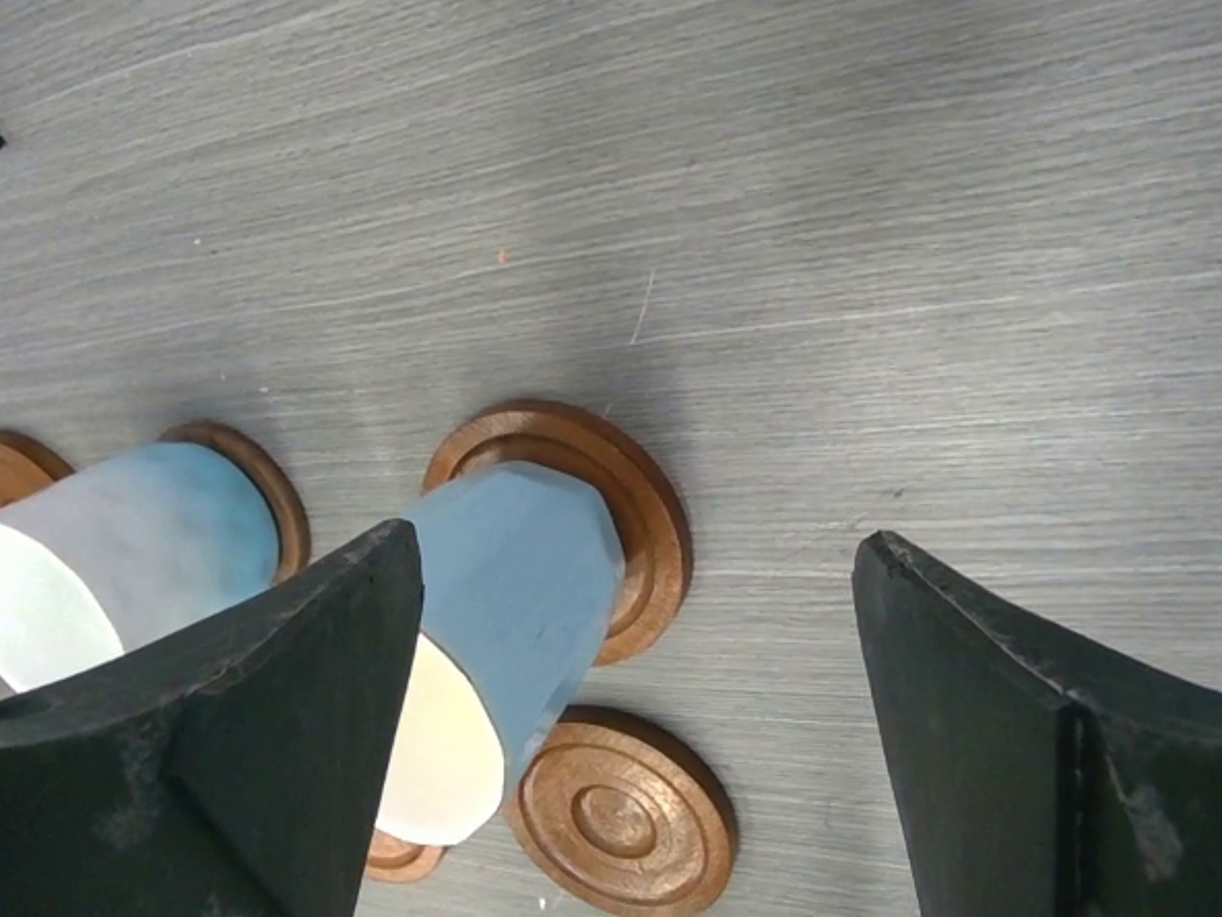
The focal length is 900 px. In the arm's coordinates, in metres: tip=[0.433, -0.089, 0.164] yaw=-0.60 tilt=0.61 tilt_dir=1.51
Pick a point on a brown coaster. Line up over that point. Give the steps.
Brown coaster: at (545, 432)
Where the gripper would land: (803, 330)
Offset right in the image ≈ -0.089 m
Offset up in the image ≈ -0.044 m
Image right, in the arm's axes = (cos(yaw), sin(yaw)) = (cos(-0.60), sin(-0.60)) = (0.825, -0.565)
Image up, in the arm's axes = (-sin(yaw), cos(yaw)) = (0.565, 0.825)
Move = offset right * image right + offset up * image up = -0.089 * (0.825, -0.565) + (-0.044) * (0.565, 0.825) = (-0.098, 0.014) m
New position = tip + move = (0.433, -0.089) + (-0.098, 0.014) = (0.335, -0.075) m
Distance to move = sqrt((-0.098)^2 + 0.014^2) = 0.099 m
Lined up to begin with (within 0.02 m)? 0.099 >= 0.02, so no
